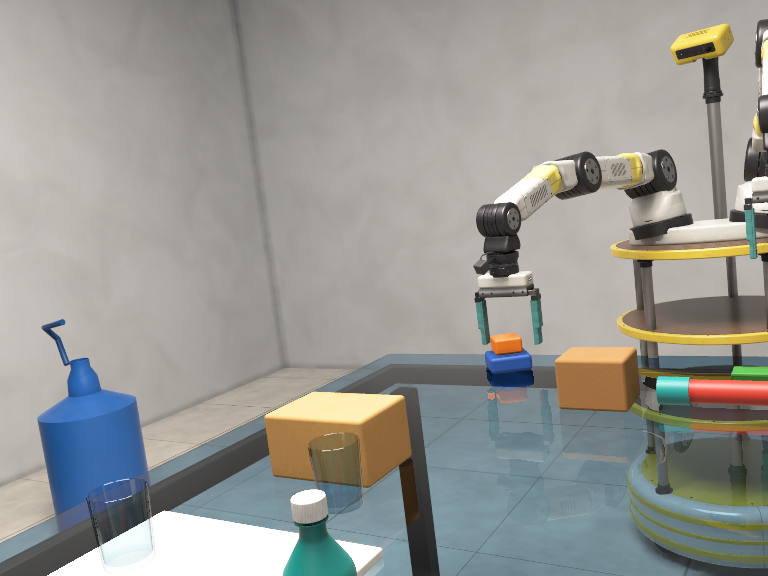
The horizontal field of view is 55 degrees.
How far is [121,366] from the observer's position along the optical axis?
13.309 feet

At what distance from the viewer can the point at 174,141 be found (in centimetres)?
445.3

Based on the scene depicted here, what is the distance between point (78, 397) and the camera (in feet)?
9.072

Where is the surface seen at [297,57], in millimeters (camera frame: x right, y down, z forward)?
(-563, -1499, 4755)

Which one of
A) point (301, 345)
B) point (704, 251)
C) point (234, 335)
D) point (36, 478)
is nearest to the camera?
point (704, 251)

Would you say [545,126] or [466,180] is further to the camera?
[466,180]

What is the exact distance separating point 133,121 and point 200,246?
2.797ft

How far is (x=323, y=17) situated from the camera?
4.605 m

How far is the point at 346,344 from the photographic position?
16.221 feet

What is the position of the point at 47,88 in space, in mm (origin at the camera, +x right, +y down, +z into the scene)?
(-1721, -1020, 3739)

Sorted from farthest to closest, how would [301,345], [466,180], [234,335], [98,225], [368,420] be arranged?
[301,345]
[234,335]
[466,180]
[98,225]
[368,420]

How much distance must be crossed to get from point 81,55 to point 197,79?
0.846m

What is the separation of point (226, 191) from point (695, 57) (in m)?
3.336

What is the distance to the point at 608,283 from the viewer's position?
3.973 metres

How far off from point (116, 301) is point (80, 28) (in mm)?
1479

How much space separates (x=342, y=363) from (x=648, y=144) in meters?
2.406

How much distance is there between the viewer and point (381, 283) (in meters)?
4.719

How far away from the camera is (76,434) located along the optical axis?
104.85 inches

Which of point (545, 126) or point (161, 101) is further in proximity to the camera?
point (161, 101)

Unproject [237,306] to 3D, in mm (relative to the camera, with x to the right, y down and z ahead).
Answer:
(-975, 123, 4865)

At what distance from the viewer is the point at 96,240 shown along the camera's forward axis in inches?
155.57

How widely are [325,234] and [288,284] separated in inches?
19.39
